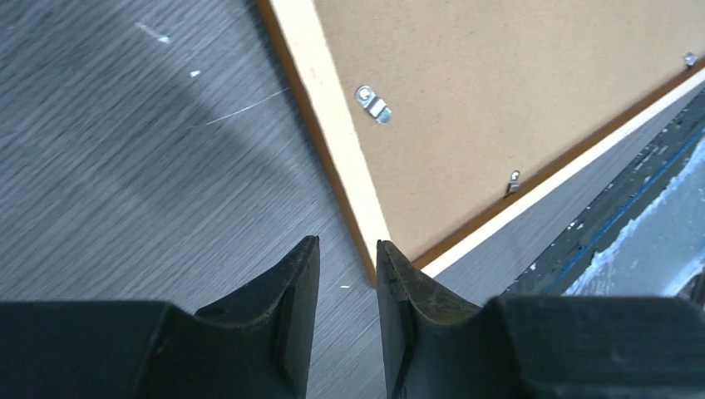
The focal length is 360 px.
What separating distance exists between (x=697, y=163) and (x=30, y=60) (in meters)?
0.626

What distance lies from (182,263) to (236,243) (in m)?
0.025

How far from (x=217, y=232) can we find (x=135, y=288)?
0.043 m

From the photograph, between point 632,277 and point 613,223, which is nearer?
point 613,223

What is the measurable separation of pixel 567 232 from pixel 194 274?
1.127 ft

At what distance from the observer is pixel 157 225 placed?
0.498 feet

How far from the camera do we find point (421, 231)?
0.739ft

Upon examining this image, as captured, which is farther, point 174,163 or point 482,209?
point 482,209

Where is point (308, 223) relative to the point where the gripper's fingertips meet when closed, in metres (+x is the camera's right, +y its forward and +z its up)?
(-0.021, 0.042, 0.007)

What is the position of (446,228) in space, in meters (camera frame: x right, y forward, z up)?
(0.062, 0.236, -0.017)

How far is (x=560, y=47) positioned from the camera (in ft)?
0.709

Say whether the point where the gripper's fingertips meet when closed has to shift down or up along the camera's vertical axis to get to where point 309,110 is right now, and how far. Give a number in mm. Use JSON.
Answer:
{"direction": "up", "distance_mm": 55}

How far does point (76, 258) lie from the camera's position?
142 millimetres

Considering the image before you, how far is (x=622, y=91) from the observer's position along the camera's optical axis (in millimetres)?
273

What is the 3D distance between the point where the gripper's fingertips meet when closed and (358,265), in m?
0.080

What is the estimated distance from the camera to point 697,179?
0.473m

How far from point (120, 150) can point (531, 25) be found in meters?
0.211

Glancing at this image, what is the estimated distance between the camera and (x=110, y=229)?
0.143m

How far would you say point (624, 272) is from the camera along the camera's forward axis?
1.619 ft

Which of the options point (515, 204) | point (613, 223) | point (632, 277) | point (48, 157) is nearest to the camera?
point (48, 157)

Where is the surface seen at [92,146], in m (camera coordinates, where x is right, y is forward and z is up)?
(-0.093, 0.128, 0.020)

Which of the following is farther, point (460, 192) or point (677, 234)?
point (677, 234)

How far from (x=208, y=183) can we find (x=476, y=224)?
0.175 meters

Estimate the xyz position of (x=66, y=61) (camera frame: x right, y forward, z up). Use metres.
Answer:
(-0.092, 0.114, 0.045)

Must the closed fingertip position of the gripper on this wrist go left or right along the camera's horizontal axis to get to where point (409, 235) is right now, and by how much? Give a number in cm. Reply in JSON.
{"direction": "right", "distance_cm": 3.8}

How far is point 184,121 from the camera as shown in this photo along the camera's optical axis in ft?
0.456

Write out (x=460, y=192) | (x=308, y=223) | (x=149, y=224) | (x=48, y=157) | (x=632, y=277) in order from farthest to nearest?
(x=632, y=277)
(x=460, y=192)
(x=308, y=223)
(x=149, y=224)
(x=48, y=157)
